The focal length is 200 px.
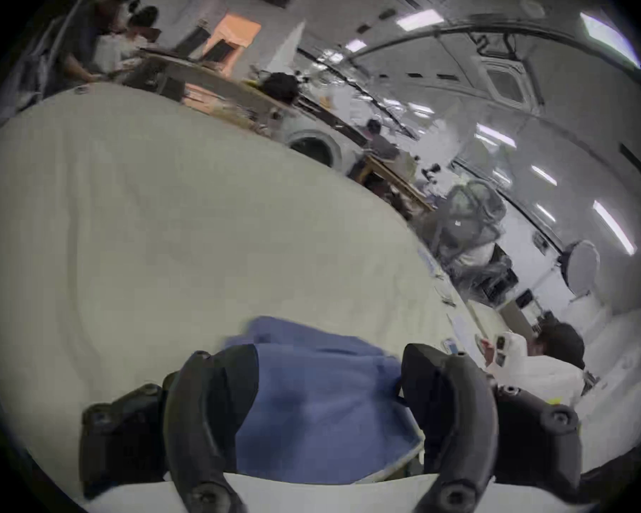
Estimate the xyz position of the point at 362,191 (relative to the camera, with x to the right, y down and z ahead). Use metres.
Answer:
(0.236, -0.367, 1.082)

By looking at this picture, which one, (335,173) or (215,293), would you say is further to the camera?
(335,173)

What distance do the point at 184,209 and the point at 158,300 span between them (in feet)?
0.497

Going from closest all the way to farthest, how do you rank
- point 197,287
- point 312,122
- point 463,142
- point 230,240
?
point 197,287
point 230,240
point 312,122
point 463,142

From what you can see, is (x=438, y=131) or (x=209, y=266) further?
(x=438, y=131)

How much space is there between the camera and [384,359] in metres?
0.261

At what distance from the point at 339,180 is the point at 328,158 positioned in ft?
1.603

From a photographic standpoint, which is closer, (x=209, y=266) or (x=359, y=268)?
(x=209, y=266)

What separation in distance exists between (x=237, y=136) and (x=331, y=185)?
41.1 cm

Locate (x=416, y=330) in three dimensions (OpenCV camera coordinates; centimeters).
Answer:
(20.6, 16.0, 38.4)

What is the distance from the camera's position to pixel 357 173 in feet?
4.671

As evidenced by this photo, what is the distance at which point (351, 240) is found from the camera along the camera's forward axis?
0.499 metres

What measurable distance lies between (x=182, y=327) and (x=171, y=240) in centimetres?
11.4

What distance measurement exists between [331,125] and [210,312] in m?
1.320

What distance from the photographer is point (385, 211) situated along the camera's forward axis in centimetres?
105.6

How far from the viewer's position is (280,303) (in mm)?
247

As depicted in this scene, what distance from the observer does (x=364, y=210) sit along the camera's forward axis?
0.787m

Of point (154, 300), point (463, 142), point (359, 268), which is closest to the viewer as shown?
point (154, 300)

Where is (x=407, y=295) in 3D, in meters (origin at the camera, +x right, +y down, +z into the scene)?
(0.218, 0.098, 0.471)

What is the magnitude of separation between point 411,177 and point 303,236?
1.483m

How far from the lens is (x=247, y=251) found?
0.274m

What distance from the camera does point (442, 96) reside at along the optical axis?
15.391 feet

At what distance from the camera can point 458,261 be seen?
127.3cm
